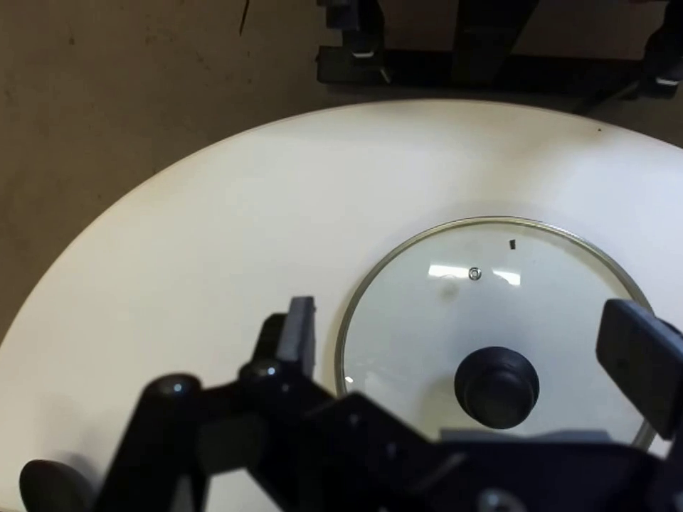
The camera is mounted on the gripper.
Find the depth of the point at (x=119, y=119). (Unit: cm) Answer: about 120.7cm
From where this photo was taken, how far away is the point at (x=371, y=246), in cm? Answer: about 42.5cm
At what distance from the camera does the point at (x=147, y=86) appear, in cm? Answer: about 118.3cm
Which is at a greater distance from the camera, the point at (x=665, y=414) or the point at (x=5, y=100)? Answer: the point at (x=5, y=100)
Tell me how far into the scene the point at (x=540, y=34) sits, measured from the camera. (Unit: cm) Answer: about 99.1cm
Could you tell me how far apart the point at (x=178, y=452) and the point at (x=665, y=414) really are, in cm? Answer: about 11.4cm
